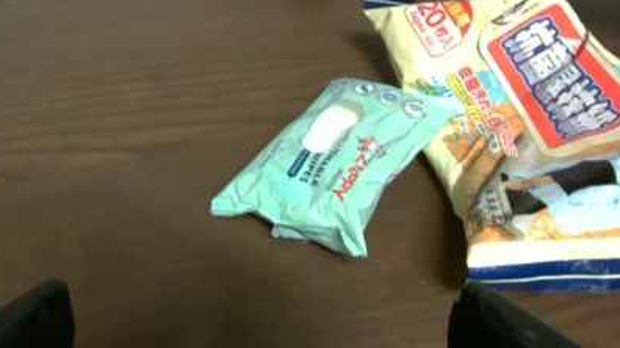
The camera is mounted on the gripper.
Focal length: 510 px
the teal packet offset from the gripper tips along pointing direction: 13.6 centimeters
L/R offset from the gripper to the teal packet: 2.6 centimeters right
